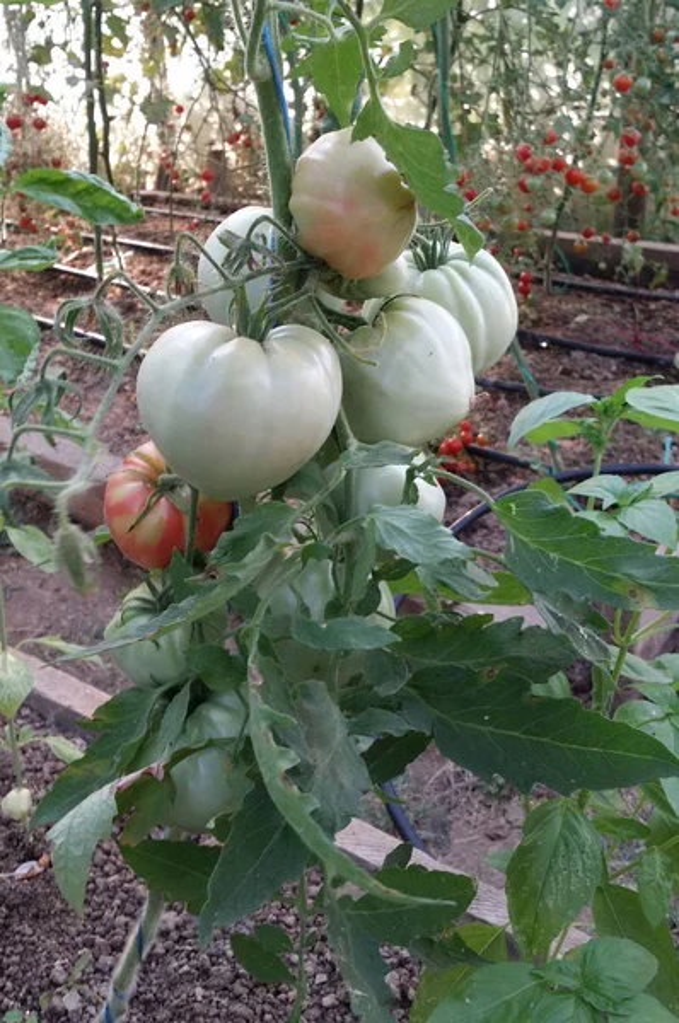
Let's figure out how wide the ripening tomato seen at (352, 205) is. Roughly 7.2 cm.
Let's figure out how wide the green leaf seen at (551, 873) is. Roughly 5.0 cm.
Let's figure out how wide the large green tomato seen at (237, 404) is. Roughly 9.5 cm.
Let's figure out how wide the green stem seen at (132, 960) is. Roughly 1.3 cm.
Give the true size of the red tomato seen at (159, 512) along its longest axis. My estimate is 7.1 cm.
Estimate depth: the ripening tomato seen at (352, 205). Close to 75.1 cm.
